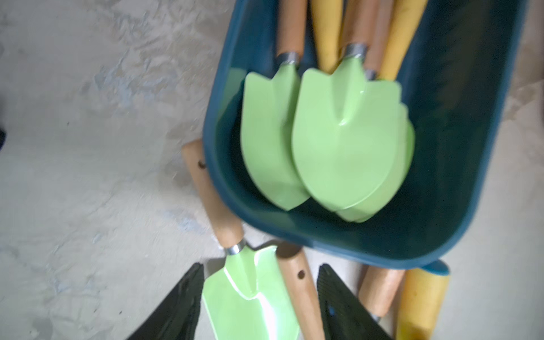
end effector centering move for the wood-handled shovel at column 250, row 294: 0.5 inches to the left, then 3.1 inches down
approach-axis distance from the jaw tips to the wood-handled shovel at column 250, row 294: 1.4 inches
